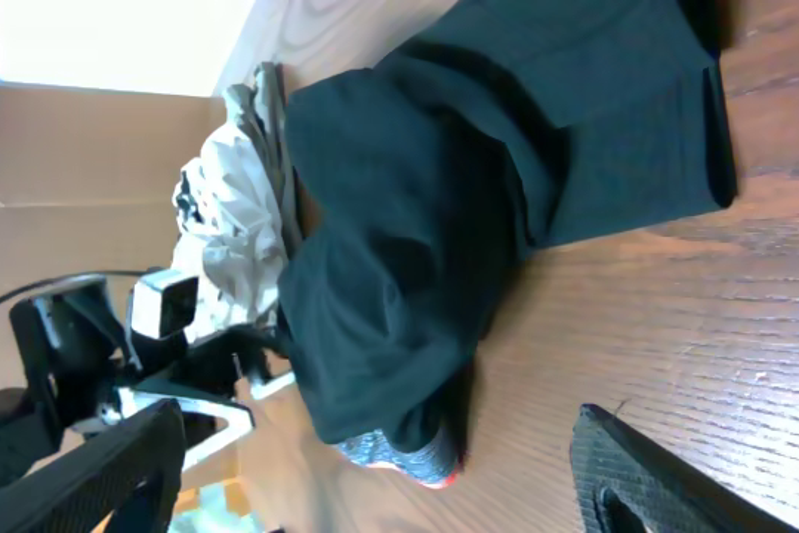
Along the tool's pointing axis, how far past the tip is the white shirt at pixel x=228, y=194? Answer: 401 mm.
Must the end effector translate rightward to align with the white shirt at pixel x=228, y=194? Return a boolean. Answer: False
